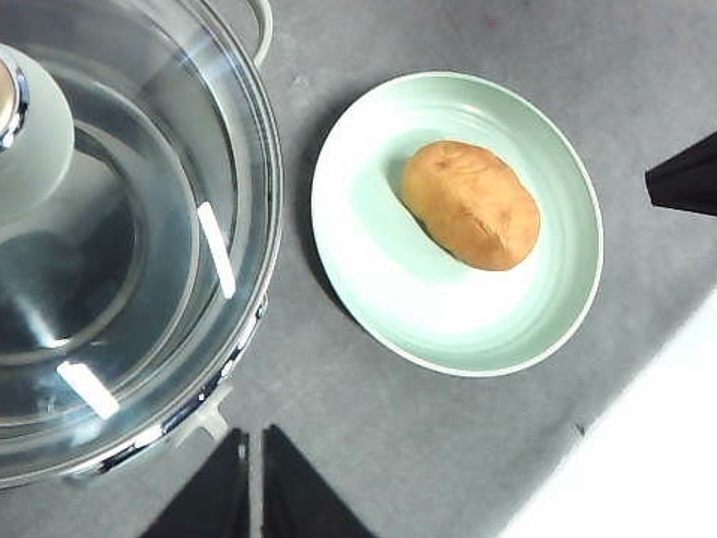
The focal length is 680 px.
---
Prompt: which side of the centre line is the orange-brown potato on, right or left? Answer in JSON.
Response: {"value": "right"}

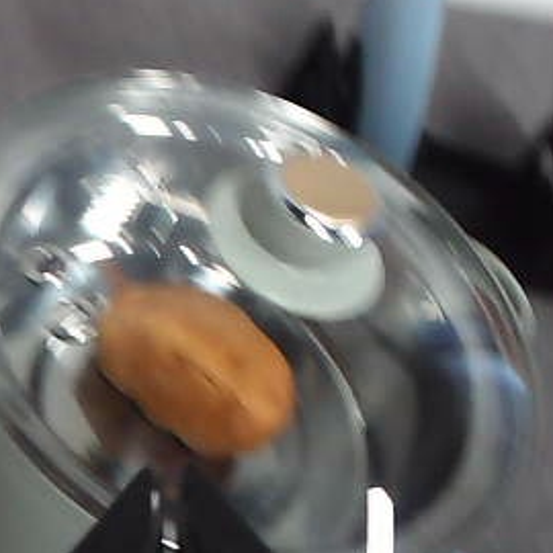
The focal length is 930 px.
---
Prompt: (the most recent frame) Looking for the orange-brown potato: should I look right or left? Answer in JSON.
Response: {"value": "left"}

